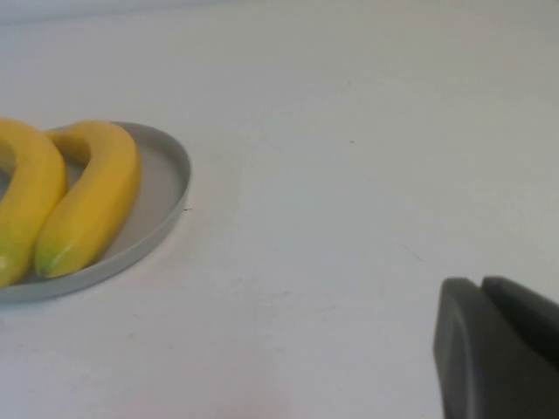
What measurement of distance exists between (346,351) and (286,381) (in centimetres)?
3.5

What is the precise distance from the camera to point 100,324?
0.991 ft

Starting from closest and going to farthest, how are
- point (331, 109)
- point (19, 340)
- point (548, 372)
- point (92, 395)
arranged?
1. point (548, 372)
2. point (92, 395)
3. point (19, 340)
4. point (331, 109)

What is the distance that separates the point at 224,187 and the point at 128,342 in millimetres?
143

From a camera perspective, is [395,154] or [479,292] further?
[395,154]

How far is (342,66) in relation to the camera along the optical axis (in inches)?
20.70

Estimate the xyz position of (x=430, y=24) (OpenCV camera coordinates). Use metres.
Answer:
(0.168, -0.217, 0.588)

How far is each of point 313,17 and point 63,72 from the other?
0.29 meters

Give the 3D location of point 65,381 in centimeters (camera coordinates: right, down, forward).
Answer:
(-10.9, 8.3, 27.5)

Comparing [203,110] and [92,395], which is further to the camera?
[203,110]

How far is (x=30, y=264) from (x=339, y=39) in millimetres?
403

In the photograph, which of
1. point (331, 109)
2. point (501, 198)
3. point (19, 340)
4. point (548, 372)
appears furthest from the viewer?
point (331, 109)

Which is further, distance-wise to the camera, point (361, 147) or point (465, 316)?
point (361, 147)

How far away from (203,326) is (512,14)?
0.51 meters

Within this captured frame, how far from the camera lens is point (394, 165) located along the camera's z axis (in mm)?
394

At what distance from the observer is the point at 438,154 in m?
0.40

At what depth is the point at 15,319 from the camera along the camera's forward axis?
1.018 ft

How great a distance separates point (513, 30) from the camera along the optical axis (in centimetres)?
55.6

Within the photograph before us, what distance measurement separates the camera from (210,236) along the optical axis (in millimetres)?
350

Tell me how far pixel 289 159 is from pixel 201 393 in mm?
205

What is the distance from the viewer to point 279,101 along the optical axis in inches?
19.04

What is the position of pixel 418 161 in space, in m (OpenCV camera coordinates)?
(0.105, -0.044, 0.395)

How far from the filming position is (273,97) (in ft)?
1.61
